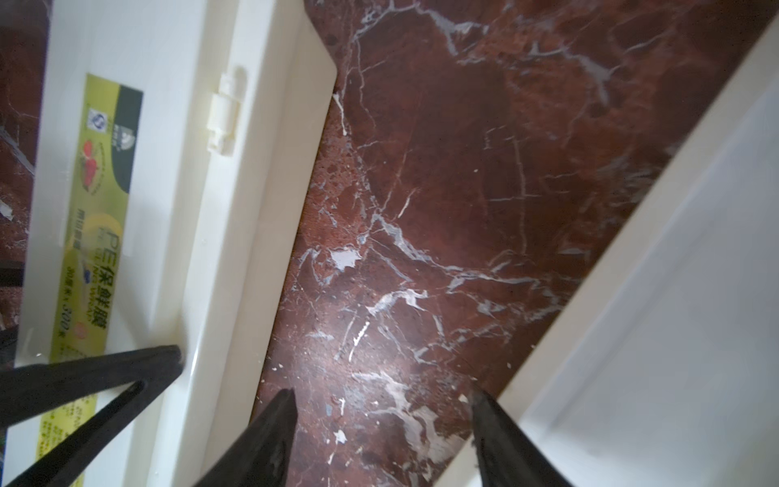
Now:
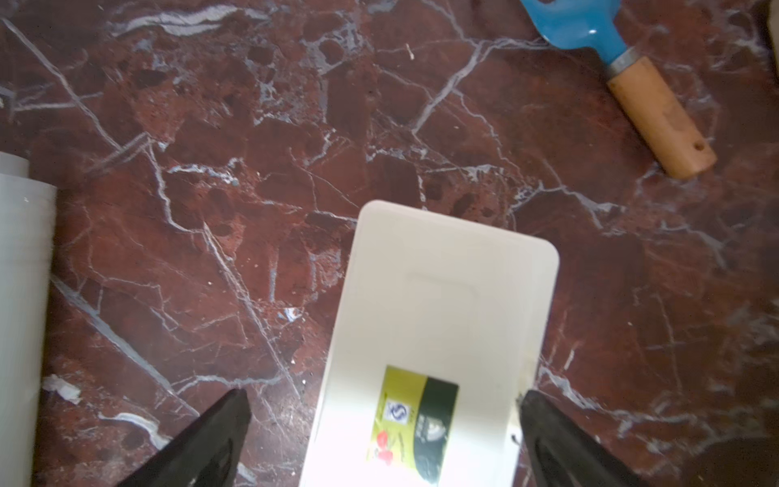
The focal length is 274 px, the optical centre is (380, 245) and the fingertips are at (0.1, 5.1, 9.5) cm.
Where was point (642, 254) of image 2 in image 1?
[502, 86]
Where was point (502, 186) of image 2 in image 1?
[349, 7]
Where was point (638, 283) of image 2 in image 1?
[492, 123]
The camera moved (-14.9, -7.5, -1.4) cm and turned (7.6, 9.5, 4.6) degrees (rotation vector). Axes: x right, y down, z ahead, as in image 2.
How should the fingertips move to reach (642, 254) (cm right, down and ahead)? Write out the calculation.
In image 1: (502, 86)
Lens distortion: small
With the camera's turn undone = (502, 86) rotated by (-7.6, -9.5, -4.6) degrees = (435, 132)
Parallax in x = 435 - 642 = -207 px
Pixels from centre = 435 - 380 = 55 px
Depth = (focal length × move right - pixels from centre × move ahead) / parallax = (274 × (-14.9) - 55 × (-1.4)) / (-207) = (-4082.6 - (-77)) / (-207) = -4005.6 / (-207) = 19.4 cm
Right of the camera = (x - centre x) × depth / focal length = (642 - 380) × 19.4 / 274 = 18.6 cm
Down from the camera = (y - centre y) × depth / focal length = (254 - 245) × 19.4 / 274 = 0.6 cm
Offset = (right, down, depth) - fingertips = (18.6, 0.6, 19.4) - (0.1, 5.1, 9.5) = (18.5, -4.5, 9.9) cm
If I closed now, would that point be between the fingertips? no
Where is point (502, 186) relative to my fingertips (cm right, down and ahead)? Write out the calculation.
In image 1: (349, 7)
Lens distortion: small
With the camera's turn undone = (349, 7) rotated by (-7.6, -9.5, -4.6) degrees = (290, 62)
Parallax in x = 290 - 502 = -212 px
Pixels from centre = 290 - 380 = -90 px
Depth = (focal length × move right - pixels from centre × move ahead) / parallax = (274 × (-14.9) - (-90) × (-1.4)) / (-212) = (-4082.6 - 126) / (-212) = -4208.6 / (-212) = 19.9 cm
Right of the camera ≈ 8.9 cm
Down from the camera ≈ -4.0 cm
Offset = (right, down, depth) - fingertips = (8.9, -4.0, 19.9) - (0.1, 5.1, 9.5) = (8.8, -9.1, 10.4) cm
If I closed now, would that point be between the fingertips? no
